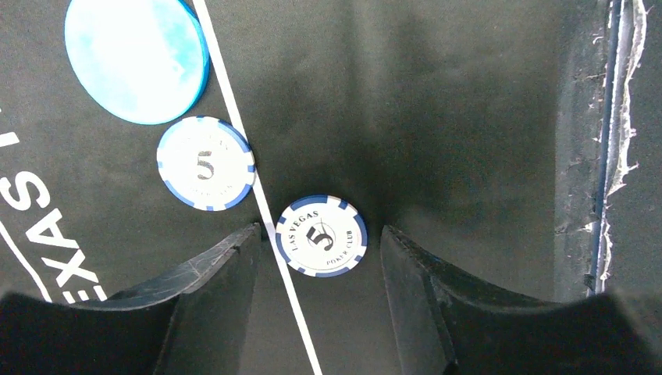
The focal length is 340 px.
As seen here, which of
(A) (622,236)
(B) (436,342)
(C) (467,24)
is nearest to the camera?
(B) (436,342)

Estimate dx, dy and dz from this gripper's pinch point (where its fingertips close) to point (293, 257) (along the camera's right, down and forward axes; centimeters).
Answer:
(-1.1, 1.2, 0.0)

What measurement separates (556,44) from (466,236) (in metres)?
0.078

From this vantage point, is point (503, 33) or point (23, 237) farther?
point (23, 237)

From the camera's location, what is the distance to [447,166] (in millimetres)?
134

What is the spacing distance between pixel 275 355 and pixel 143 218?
98 mm

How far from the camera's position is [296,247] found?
14.8 centimetres

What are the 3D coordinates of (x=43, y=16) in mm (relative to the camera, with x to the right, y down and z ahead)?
(-101, -63, 120)

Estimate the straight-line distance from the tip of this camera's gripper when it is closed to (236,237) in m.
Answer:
0.039

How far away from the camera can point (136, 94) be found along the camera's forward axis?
4.89 inches

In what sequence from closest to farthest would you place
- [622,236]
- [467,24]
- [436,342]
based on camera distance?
[436,342] → [467,24] → [622,236]

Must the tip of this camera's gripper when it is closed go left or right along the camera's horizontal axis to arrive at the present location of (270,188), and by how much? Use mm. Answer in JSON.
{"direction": "left", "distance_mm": 20}

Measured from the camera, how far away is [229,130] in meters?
0.130

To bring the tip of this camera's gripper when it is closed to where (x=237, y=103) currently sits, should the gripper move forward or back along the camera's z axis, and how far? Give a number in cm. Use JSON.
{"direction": "back", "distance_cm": 2.1}

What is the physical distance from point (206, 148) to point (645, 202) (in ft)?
0.578

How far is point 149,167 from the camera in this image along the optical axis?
0.141 metres

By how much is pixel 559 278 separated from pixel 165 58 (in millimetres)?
186

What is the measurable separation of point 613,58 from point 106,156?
0.195 meters

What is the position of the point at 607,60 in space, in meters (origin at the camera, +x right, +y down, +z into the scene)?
(0.098, -0.045, 0.115)

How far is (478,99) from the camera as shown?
0.405 feet

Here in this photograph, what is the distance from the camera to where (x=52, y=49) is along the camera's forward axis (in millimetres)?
124

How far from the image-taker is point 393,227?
138 millimetres

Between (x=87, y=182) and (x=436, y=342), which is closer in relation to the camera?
(x=436, y=342)

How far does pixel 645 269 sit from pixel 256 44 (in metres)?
0.187

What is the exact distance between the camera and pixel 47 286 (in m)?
0.169

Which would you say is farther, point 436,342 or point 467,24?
point 467,24

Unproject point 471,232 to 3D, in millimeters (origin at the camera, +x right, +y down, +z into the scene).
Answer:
(63, 18, 144)
